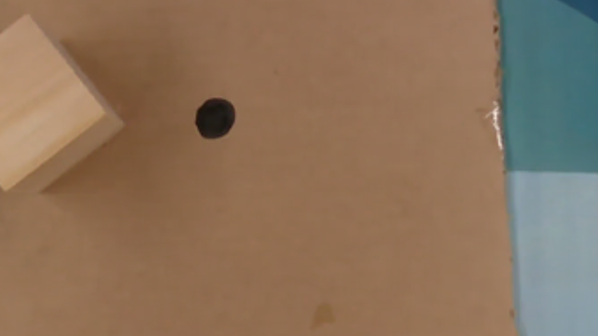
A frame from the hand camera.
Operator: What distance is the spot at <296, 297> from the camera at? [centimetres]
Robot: Approximately 42.6 cm
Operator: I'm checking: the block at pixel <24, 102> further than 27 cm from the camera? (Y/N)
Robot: Y
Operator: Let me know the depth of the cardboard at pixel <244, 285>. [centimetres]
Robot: Approximately 42.5 cm
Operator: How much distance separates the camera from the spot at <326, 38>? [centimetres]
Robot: Approximately 43.7 cm
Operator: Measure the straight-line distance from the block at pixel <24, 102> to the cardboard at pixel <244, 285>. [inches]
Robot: Approximately 5.8 in
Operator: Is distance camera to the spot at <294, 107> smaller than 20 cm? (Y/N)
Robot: N
